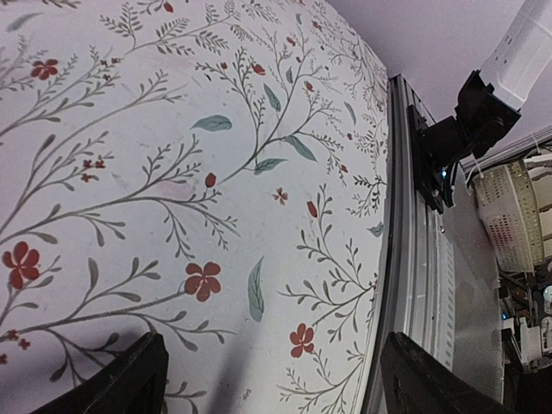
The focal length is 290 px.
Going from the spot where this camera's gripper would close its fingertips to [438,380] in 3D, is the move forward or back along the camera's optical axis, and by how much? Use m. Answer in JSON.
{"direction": "back", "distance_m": 0.034}

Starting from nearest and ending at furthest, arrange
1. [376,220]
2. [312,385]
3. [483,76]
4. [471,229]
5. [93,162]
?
1. [93,162]
2. [312,385]
3. [376,220]
4. [483,76]
5. [471,229]

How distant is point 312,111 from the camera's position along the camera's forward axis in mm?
225

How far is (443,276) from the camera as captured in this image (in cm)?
29.2

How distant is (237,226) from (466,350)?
1.155 ft

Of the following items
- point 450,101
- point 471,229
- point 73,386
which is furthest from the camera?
point 450,101

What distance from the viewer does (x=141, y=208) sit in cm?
11.3

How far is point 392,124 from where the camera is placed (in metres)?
0.36

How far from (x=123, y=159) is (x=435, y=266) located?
12.28 inches

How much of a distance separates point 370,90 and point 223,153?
0.875 feet

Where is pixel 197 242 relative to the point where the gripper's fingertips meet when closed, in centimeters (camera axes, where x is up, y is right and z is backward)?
(3.4, -3.3, -3.0)

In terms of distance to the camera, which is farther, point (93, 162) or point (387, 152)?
point (387, 152)

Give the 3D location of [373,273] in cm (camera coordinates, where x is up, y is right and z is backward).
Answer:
(-5.2, 7.4, -20.3)

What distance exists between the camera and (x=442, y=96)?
0.52 meters

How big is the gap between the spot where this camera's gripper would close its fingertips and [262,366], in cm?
3.7

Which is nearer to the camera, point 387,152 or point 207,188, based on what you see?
point 207,188

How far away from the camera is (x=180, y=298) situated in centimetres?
11.0

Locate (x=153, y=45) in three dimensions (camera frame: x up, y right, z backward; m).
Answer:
(0.091, -0.069, -0.144)

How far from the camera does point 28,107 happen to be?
89mm

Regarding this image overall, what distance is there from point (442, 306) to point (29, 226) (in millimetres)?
344

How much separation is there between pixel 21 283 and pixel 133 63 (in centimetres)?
11.7

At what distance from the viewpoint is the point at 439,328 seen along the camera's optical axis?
0.25m

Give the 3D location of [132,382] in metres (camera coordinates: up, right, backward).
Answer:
(-0.055, -0.043, -0.071)

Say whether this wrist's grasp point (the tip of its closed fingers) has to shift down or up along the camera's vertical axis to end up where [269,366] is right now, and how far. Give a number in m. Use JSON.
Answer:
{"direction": "down", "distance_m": 0.025}

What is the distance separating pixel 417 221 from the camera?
0.946ft

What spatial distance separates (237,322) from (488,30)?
0.62 metres

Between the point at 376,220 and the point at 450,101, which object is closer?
the point at 376,220
